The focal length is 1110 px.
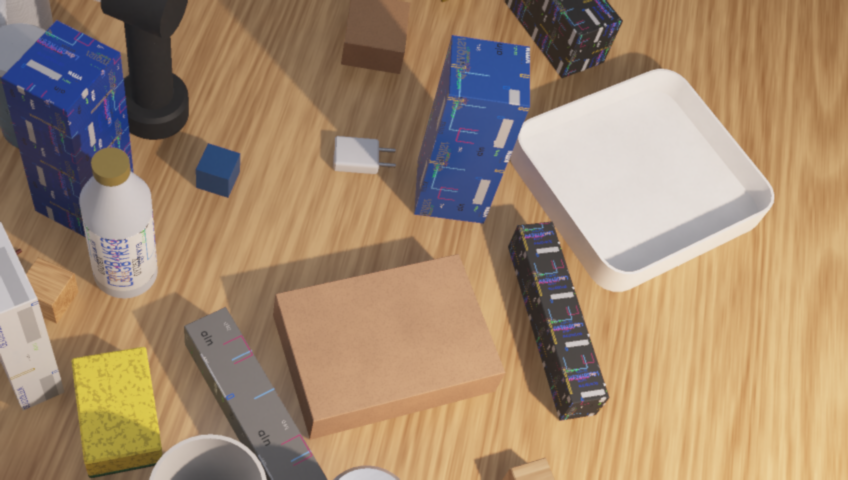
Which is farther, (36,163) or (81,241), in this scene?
(81,241)

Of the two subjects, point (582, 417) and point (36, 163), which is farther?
point (582, 417)

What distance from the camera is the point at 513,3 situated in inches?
50.87

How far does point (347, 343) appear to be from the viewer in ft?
3.28

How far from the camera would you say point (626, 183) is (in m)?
1.20

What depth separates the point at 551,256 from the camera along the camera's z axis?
1.08 metres

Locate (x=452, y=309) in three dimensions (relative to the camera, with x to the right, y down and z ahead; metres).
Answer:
(0.027, 0.065, 1.036)

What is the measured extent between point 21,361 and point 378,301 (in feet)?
1.03

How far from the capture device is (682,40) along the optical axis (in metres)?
1.32

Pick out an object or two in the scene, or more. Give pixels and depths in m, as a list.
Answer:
- sponge [116,412]: 0.940 m
- bottle [119,226]: 0.931 m

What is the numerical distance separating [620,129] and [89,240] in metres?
0.59

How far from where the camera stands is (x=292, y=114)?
3.860ft

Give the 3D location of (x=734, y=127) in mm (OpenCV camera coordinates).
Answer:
(355, -129, 1267)

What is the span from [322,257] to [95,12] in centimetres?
38.4

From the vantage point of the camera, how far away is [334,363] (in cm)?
98.9

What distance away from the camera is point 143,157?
112.0 cm

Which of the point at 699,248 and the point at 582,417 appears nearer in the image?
the point at 582,417

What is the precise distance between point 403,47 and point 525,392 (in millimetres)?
399
